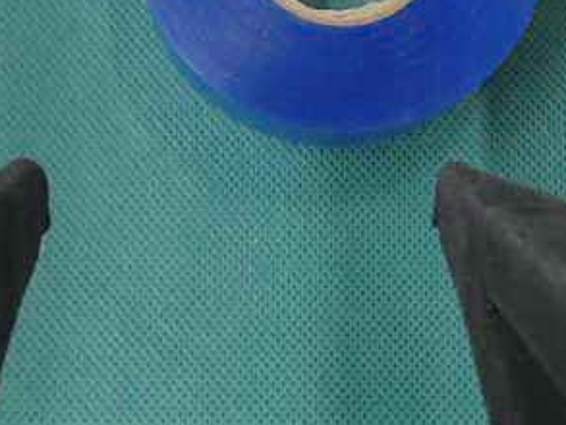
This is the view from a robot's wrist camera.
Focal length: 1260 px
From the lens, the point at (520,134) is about two hundred thirty-nine millimetres away.
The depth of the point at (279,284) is two hundred thirty-three millimetres.
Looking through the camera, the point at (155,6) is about two hundred twenty millimetres away.
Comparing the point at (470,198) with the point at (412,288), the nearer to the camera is the point at (470,198).
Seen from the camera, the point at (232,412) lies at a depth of two hundred thirty millimetres.
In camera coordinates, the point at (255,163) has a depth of two hundred thirty-six millimetres.
